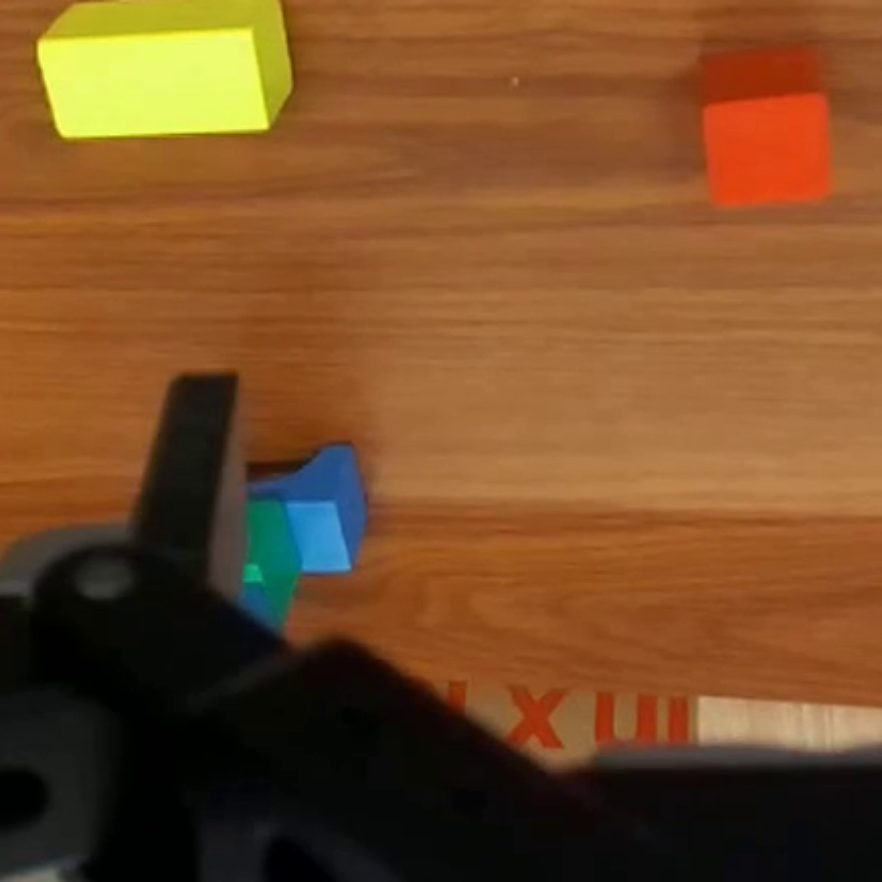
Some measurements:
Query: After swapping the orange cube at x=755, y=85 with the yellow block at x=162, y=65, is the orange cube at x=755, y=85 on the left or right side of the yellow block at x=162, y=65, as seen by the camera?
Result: left
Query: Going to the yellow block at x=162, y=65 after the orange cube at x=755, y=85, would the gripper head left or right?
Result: left
